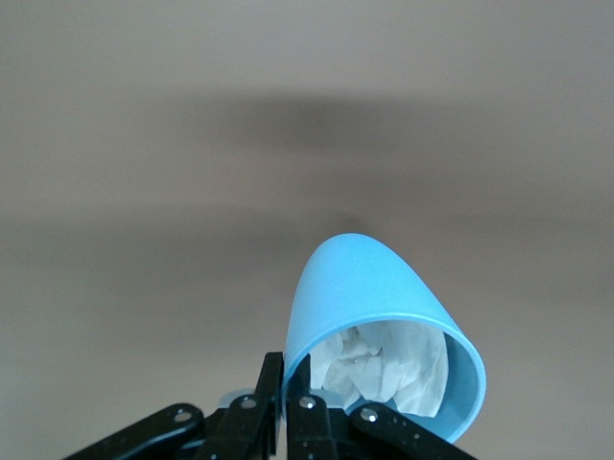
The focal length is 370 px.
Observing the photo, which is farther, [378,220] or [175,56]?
[378,220]

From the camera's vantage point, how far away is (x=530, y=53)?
0.234 m

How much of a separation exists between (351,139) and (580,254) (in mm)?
219

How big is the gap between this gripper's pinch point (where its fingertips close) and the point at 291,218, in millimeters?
142

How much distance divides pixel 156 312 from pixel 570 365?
40.3cm

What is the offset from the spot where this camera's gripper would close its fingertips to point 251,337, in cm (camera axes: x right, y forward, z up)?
(-4.3, 17.7, -3.3)

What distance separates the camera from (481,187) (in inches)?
10.88

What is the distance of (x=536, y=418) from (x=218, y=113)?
451 millimetres

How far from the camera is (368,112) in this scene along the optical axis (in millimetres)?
249

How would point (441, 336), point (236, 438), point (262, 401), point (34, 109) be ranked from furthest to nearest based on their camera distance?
point (34, 109) > point (441, 336) > point (262, 401) > point (236, 438)

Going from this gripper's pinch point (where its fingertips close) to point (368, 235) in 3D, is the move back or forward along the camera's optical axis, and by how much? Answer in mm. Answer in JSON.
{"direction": "forward", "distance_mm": 128}

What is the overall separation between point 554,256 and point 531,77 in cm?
15.0

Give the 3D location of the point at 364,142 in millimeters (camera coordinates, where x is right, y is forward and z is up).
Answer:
(38, 259, 64)

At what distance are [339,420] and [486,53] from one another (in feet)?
0.766

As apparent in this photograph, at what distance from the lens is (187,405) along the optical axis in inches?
4.49

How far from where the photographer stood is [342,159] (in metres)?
0.264

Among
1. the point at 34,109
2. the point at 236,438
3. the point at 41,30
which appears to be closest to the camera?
the point at 236,438

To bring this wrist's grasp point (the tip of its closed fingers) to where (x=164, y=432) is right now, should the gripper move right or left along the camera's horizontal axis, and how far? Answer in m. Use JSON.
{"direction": "left", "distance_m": 0.030}

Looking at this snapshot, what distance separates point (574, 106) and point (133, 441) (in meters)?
0.308

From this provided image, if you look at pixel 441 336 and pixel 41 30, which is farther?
pixel 41 30

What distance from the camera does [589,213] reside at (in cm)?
28.8

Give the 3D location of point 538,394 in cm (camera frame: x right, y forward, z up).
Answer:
(24.2, 38.9, -17.0)

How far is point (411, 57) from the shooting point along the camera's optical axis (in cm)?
23.4

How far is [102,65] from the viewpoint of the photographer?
232 mm

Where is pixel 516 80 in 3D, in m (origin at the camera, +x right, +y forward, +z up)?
(0.136, 0.242, 0.101)

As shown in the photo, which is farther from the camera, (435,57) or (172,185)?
(172,185)

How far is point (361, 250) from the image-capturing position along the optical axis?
7.23 inches
